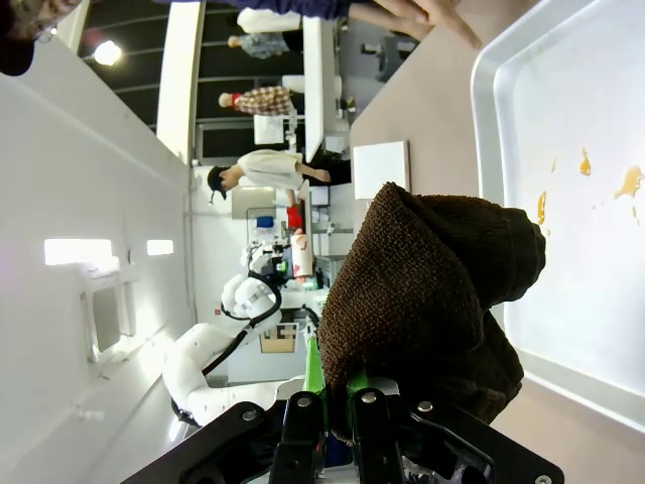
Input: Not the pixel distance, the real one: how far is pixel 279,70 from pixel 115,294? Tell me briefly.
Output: Estimated: 3.91 metres.
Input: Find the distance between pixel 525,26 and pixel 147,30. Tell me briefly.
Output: Just about 5.95 metres.
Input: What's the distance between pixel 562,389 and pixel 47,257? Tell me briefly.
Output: roughly 2.50 metres
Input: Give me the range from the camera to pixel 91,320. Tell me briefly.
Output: Pixel 91,320 sits about 2.31 metres away.
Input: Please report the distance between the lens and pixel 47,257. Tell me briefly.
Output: About 1.85 metres from the camera.
